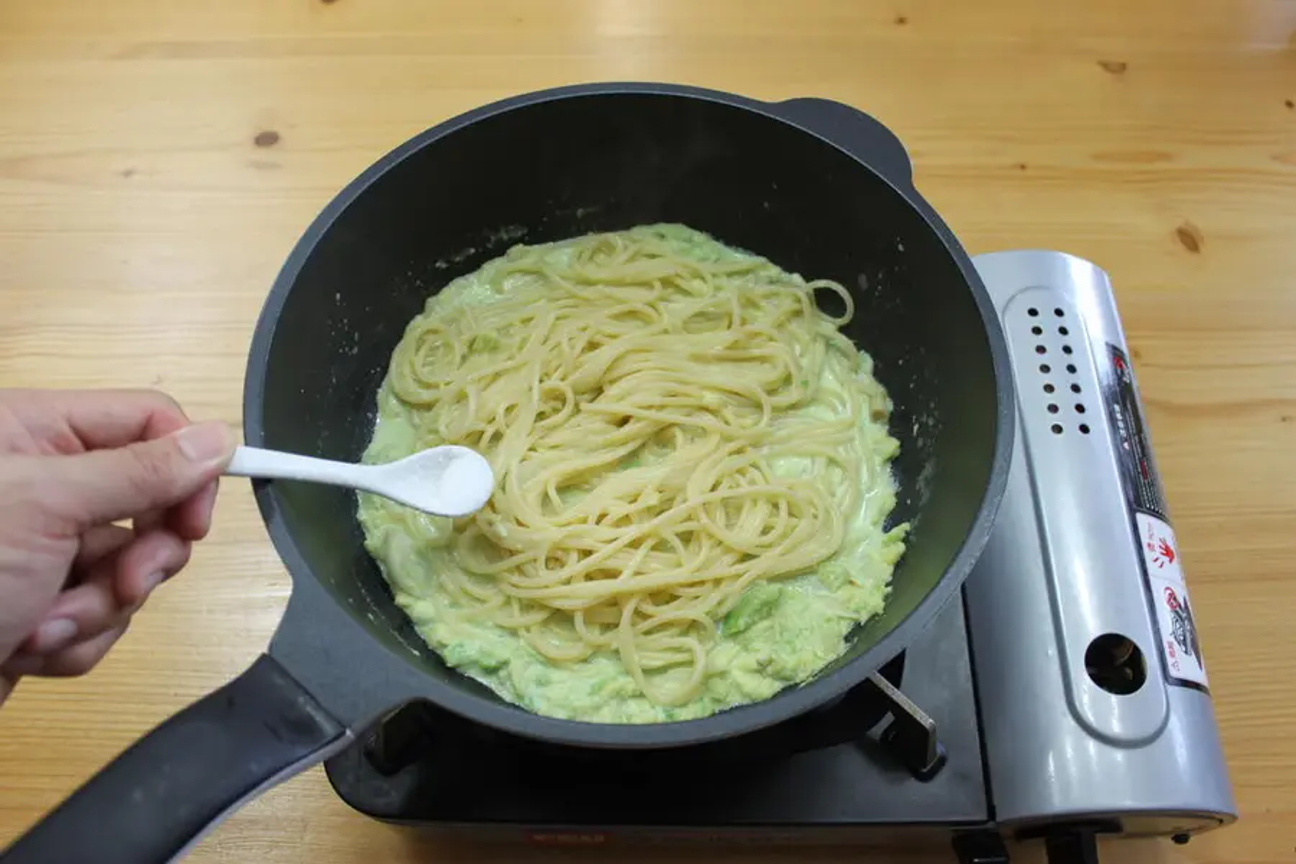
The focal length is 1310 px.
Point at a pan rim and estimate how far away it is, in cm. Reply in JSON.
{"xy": [578, 727], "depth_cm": 40.4}
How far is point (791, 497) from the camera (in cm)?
54.9
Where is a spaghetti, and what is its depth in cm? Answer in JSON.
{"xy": [634, 447], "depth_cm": 56.7}
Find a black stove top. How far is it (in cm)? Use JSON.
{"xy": [702, 781], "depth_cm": 48.0}
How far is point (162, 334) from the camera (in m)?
0.645
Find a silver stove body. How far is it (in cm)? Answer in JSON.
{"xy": [1087, 588], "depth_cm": 50.1}
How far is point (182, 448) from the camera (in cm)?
42.5
